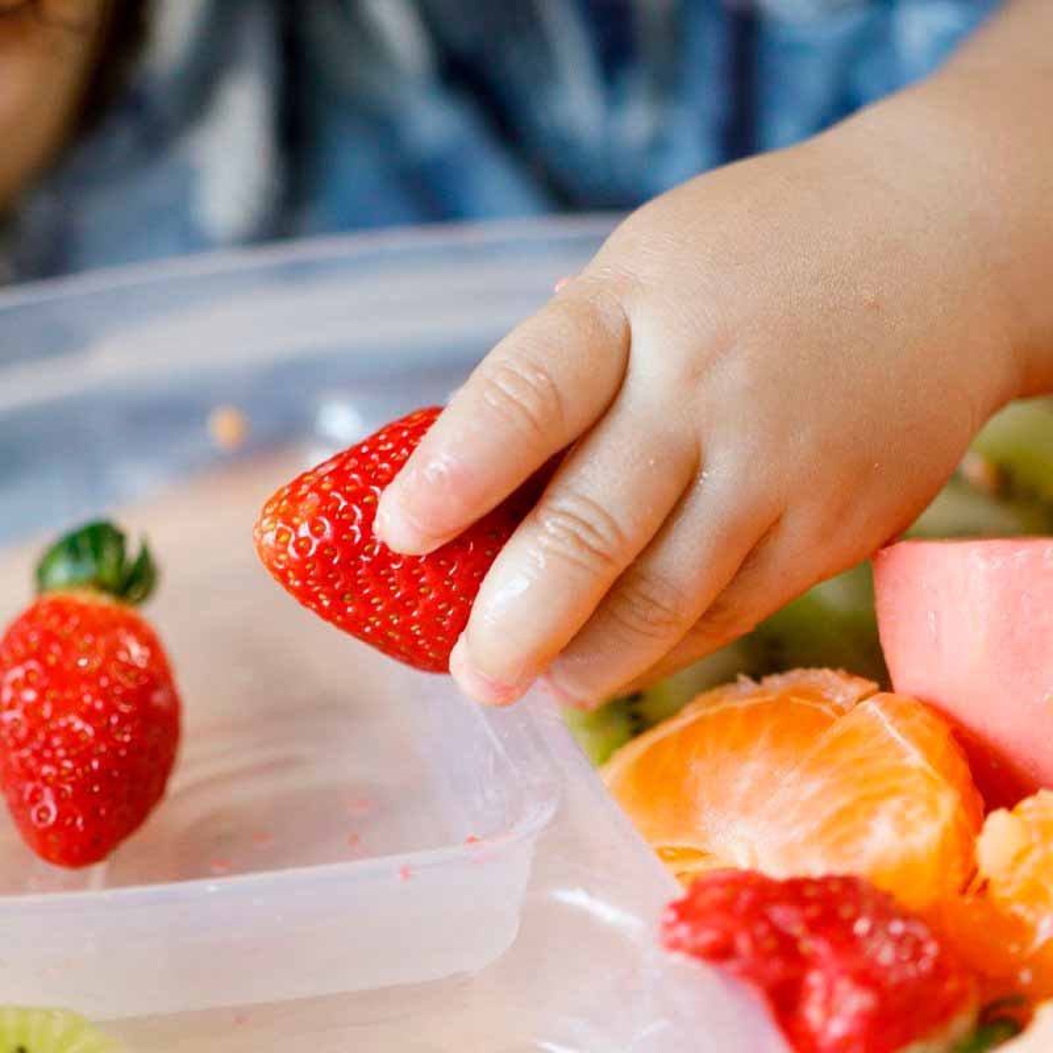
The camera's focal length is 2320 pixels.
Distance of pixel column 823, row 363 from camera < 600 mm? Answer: Yes
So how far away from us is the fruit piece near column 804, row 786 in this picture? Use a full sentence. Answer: The camera sees the fruit piece near column 804, row 786 at a depth of 274 mm.
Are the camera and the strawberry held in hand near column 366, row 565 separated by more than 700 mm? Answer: No
